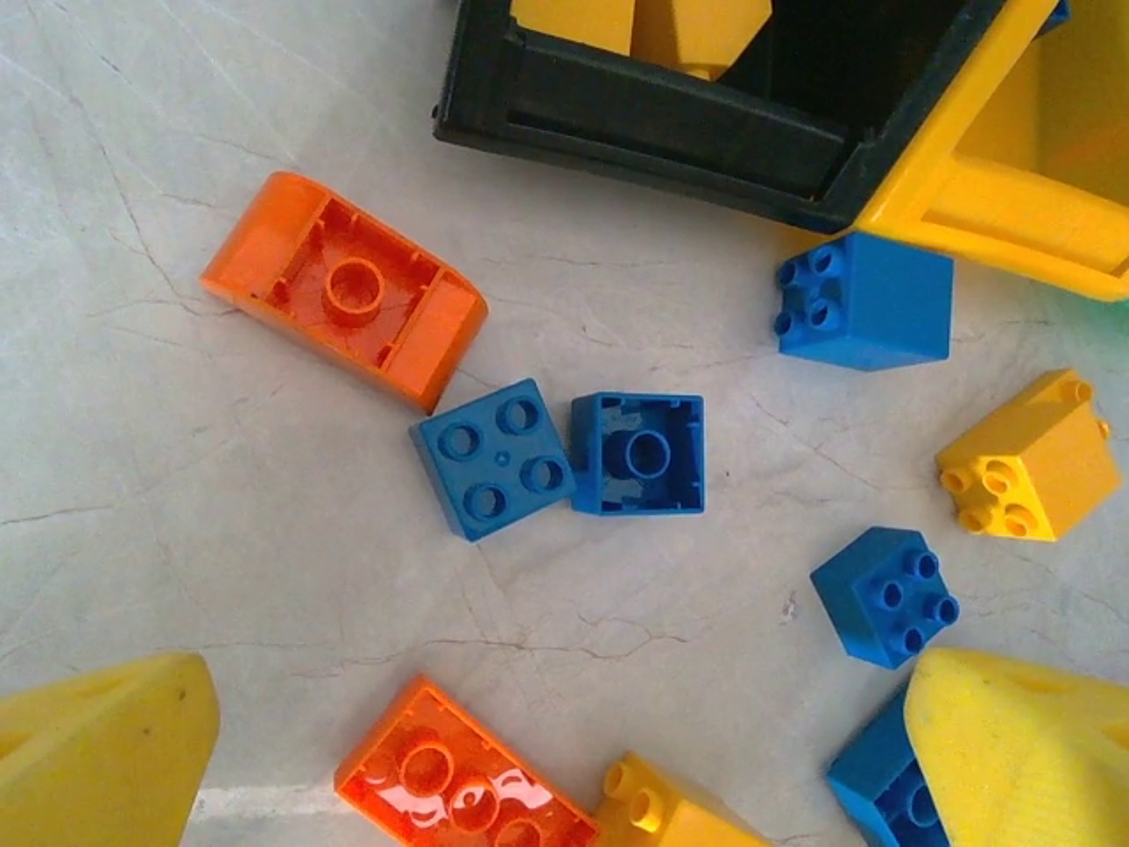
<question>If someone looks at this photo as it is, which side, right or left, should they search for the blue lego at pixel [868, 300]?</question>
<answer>right</answer>
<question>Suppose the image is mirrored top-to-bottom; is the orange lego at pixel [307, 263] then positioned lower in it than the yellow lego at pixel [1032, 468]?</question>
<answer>yes</answer>
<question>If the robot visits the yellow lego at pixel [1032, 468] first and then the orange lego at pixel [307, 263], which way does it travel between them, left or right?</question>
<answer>left</answer>
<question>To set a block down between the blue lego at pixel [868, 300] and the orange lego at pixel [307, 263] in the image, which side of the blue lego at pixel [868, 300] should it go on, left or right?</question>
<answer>left</answer>
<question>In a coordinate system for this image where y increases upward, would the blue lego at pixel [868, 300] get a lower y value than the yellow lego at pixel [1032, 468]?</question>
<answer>no</answer>
